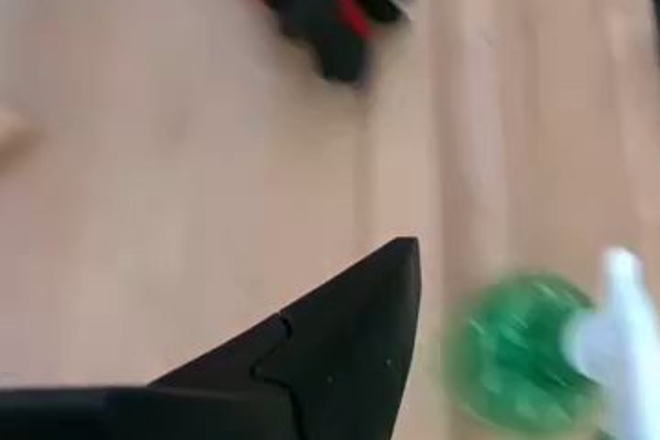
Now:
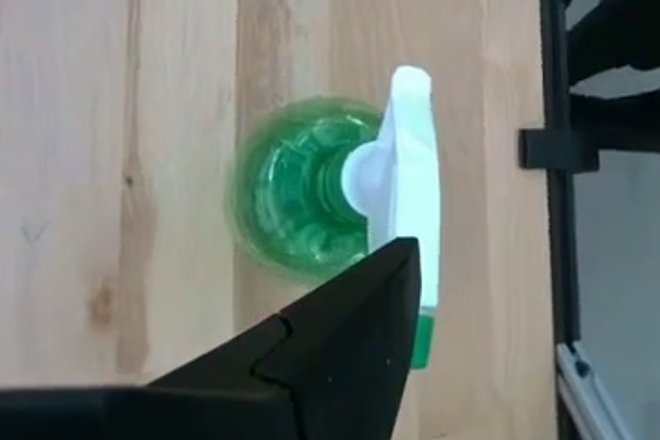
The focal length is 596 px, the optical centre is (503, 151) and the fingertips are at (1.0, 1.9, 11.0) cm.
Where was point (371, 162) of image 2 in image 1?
[599, 334]
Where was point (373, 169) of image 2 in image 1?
[601, 341]
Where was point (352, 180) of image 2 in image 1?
[582, 350]
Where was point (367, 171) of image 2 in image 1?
[595, 342]
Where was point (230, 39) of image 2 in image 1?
[434, 229]
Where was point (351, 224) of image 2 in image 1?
[565, 384]
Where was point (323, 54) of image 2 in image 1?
[505, 229]
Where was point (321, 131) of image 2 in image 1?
[526, 302]
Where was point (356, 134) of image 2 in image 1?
[556, 303]
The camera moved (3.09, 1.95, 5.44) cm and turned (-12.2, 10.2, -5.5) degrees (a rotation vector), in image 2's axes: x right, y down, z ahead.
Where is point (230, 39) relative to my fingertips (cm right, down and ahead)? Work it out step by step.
Same point in image 1: (434, 229)
Lens distortion: small
Corrected for the turn = (434, 229) rotated by (12.2, -10.2, 5.5) degrees = (322, 89)
Shift in x = 322 - 230 = 92 px
Pixels from centre = 322 - 503 = -181 px
Depth = (focal length * move right - pixels from centre * move ahead) / shift = (596 * 3.09 - (-181) * 5.44) / 92 = (1841.64 - (-984.64)) / 92 = 2826.28 / 92 = 30.7 cm
Right of the camera = (x - centre x) * depth / focal length = (230 - 503) * 30.7 / 596 = -14.1 cm
Down from the camera = (y - centre y) * depth / focal length = (39 - 151) * 30.7 / 596 = -5.8 cm
From the fingertips = (right, down, depth) - fingertips = (-14.1, -5.8, 30.7) - (1.0, 1.9, 11.0) = (-15.1, -7.7, 19.7) cm
Between the fingers? no
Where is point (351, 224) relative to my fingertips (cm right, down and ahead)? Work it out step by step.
Same point in image 1: (565, 384)
Lens distortion: small
Corrected for the turn = (565, 384) rotated by (12.2, -10.2, 5.5) degrees = (442, 247)
Shift in x = 442 - 351 = 91 px
Pixels from centre = 442 - 503 = -61 px
Depth = (focal length * move right - pixels from centre * move ahead) / shift = (596 * 3.09 - (-61) * 5.44) / 91 = (1841.64 - (-331.84)) / 91 = 2173.48 / 91 = 23.9 cm
Right of the camera = (x - centre x) * depth / focal length = (351 - 503) * 23.9 / 596 = -6.1 cm
Down from the camera = (y - centre y) * depth / focal length = (224 - 151) * 23.9 / 596 = 2.9 cm
From the fingertips = (right, down, depth) - fingertips = (-6.1, 2.9, 23.9) - (1.0, 1.9, 11.0) = (-7.1, 1.0, 12.9) cm
Between the fingers? no
